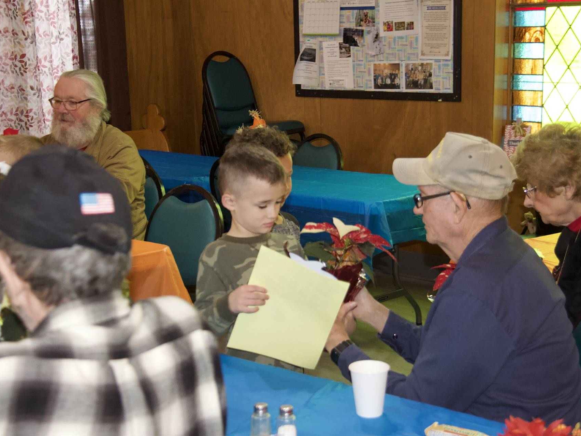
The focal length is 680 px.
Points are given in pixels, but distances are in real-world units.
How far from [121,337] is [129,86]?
5.95 meters

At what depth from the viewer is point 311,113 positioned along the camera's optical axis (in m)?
5.67

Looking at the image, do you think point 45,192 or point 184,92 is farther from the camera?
point 184,92

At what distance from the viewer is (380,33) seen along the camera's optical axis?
5093mm

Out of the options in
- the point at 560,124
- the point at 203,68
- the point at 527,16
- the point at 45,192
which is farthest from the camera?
the point at 203,68

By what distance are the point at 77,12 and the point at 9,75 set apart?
0.85m

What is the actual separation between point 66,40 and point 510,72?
341cm

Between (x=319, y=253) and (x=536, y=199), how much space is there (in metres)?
1.03

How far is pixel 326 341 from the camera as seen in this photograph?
5.19ft

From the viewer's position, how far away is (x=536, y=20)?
14.8ft

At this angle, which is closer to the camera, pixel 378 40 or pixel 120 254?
pixel 120 254

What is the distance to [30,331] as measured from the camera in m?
0.85

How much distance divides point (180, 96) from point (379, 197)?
3323 millimetres

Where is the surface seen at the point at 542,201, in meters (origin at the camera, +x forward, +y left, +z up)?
(2.26, -0.85, 0.05)

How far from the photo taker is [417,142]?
200 inches

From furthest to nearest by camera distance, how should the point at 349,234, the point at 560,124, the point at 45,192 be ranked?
the point at 560,124
the point at 349,234
the point at 45,192

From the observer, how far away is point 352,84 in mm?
5359

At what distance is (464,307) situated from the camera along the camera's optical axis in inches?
53.9

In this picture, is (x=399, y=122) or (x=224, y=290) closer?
(x=224, y=290)

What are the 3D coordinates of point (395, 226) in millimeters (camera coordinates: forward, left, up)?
(3796, -589, -46)

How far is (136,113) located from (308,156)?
235 cm

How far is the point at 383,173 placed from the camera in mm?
5354

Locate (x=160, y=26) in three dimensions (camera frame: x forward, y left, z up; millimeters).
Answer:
(6455, 1229, 1814)
